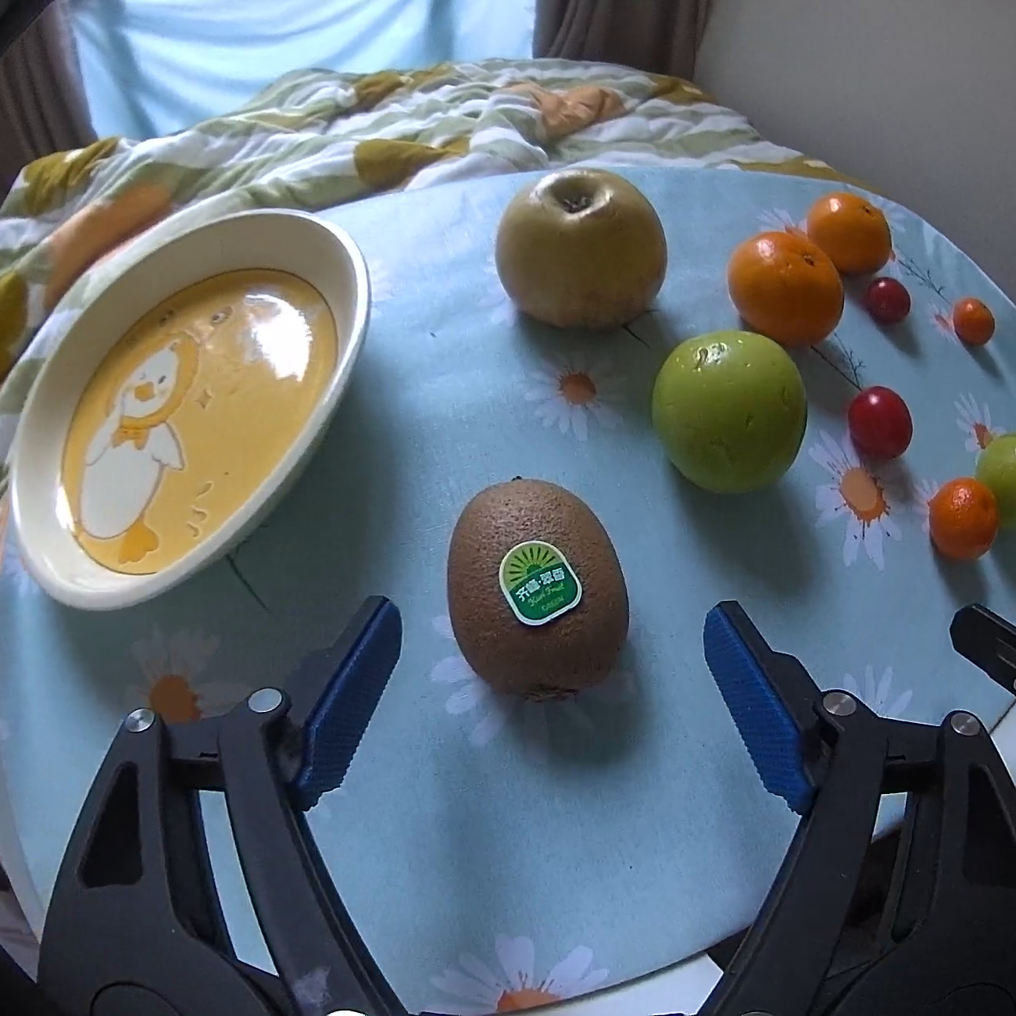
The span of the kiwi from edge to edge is 4.6cm.
